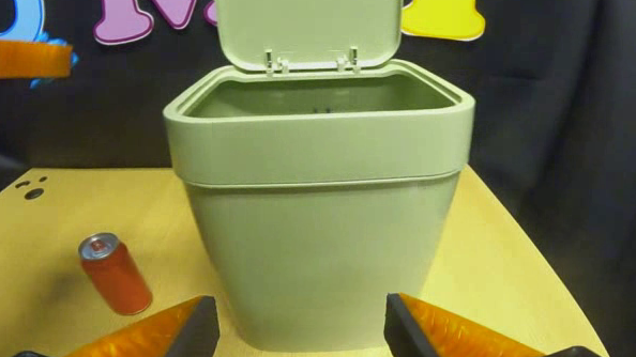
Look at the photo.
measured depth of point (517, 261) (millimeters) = 407
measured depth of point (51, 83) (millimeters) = 509
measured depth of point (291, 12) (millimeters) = 305
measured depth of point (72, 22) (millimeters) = 426
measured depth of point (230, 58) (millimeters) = 327
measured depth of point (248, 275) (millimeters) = 238
